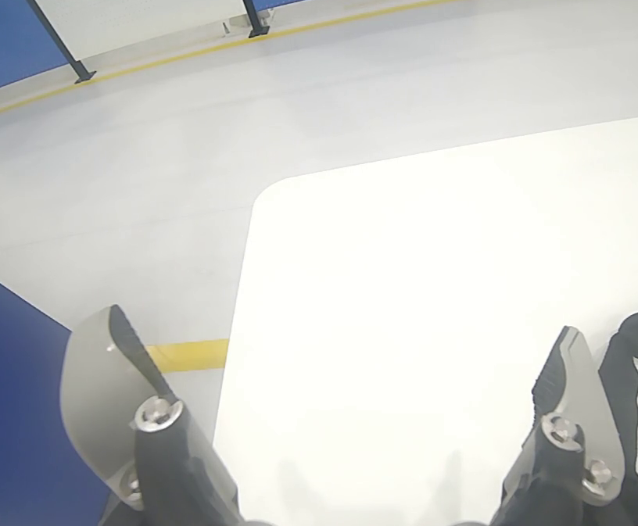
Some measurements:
the spot at (x=500, y=289) depth estimate = 0.3 m
camera-to-spot at (x=601, y=161) distance = 0.4 m
3D dist the spot at (x=601, y=161) to the spot at (x=500, y=289) = 0.2 m
